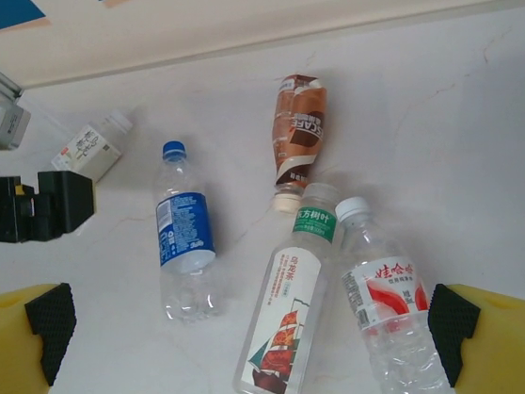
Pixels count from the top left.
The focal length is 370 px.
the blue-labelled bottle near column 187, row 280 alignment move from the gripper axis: left by 6.6 cm / down by 20.1 cm
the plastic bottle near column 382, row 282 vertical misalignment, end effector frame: down by 13.9 cm
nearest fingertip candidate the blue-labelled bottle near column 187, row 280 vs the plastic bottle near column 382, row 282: plastic bottle
